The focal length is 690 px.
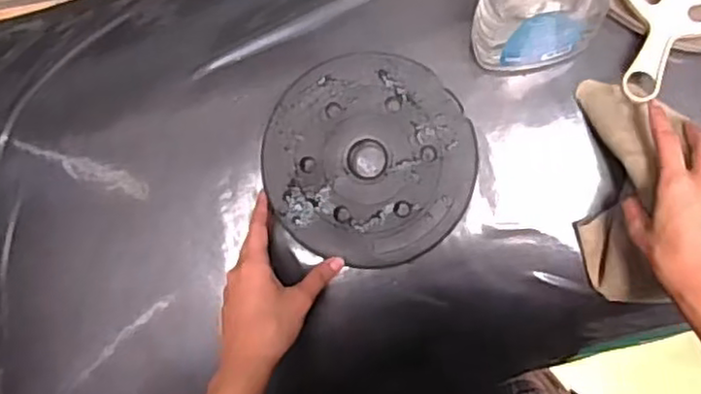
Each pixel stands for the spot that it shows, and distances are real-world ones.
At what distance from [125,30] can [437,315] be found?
0.380 metres

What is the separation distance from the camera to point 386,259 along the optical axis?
554 mm

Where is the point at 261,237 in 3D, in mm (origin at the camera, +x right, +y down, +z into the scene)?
(-69, 31, 537)

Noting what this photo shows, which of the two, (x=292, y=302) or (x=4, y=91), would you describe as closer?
(x=292, y=302)

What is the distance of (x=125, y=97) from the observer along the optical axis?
613mm

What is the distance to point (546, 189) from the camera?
0.862 metres

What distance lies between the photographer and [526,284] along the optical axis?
58.4 centimetres

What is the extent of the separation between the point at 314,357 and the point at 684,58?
0.395m

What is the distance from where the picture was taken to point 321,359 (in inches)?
23.42

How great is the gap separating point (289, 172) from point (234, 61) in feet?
0.422

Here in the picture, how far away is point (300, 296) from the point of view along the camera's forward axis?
521 millimetres

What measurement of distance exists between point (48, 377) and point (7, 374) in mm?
50

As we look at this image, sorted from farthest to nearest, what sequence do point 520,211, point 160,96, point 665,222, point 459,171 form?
point 520,211 > point 160,96 > point 459,171 > point 665,222

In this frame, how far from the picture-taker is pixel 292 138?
22.18 inches

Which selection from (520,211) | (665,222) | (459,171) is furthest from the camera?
(520,211)

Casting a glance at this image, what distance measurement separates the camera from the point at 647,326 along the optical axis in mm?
616

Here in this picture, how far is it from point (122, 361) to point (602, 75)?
1.564 ft

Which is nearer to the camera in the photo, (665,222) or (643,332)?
(665,222)

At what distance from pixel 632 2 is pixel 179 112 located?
0.388m

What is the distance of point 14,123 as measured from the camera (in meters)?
0.630

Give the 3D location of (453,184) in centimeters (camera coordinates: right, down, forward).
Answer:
(8.3, -1.0, 55.0)

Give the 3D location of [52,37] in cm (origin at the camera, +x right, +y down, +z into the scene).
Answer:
(-28.4, -15.2, 65.7)
